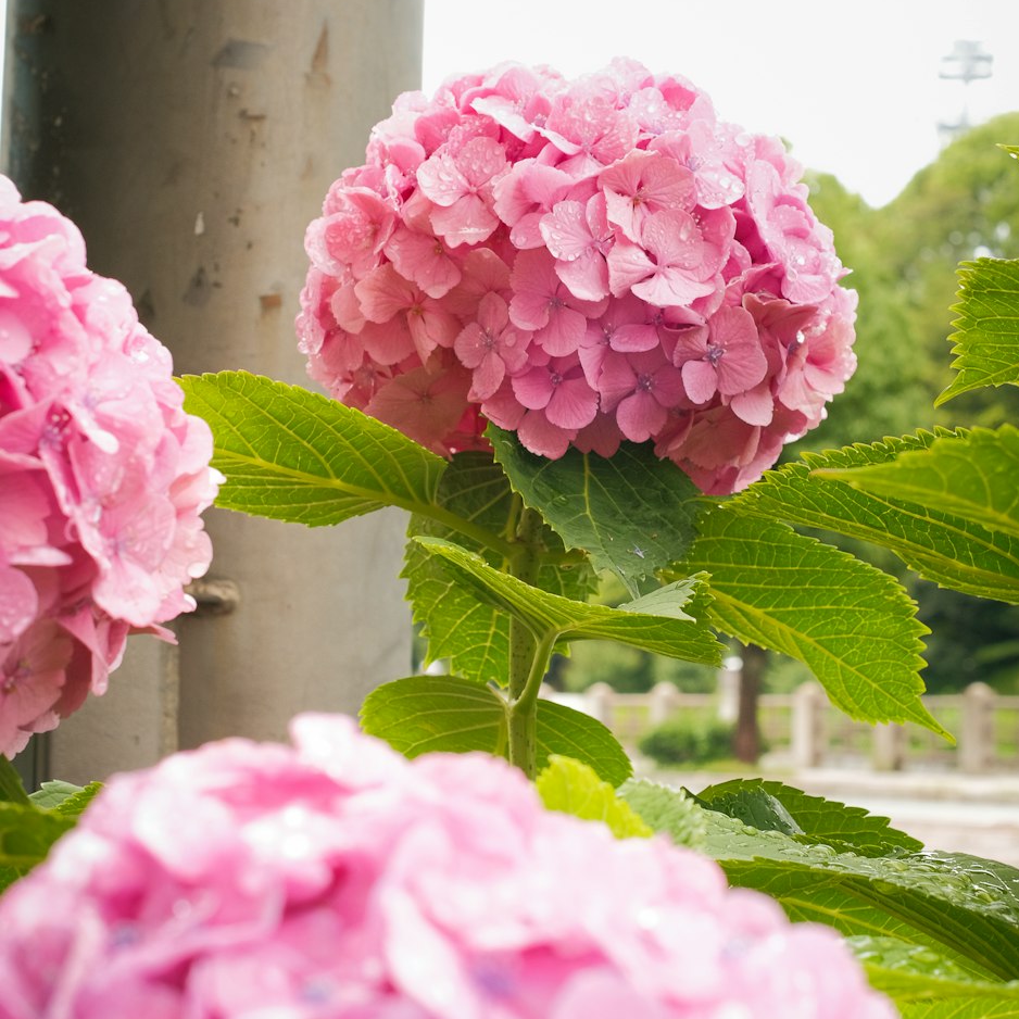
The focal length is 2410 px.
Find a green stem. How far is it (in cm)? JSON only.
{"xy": [526, 652], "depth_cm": 76.6}
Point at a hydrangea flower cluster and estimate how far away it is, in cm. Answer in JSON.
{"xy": [577, 277], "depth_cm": 74.6}
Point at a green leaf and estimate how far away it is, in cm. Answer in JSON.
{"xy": [917, 902], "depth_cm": 62.4}
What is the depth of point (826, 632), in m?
0.757
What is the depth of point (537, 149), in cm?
76.8
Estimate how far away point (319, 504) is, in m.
0.785
